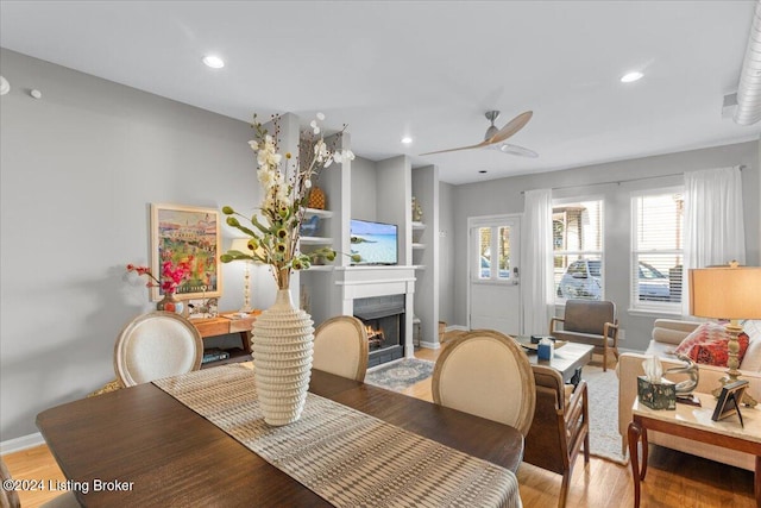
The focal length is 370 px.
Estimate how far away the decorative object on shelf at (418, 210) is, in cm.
554.3
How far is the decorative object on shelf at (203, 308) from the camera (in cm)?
337.5
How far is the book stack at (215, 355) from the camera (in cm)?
323.8
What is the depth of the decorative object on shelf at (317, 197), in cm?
424.6
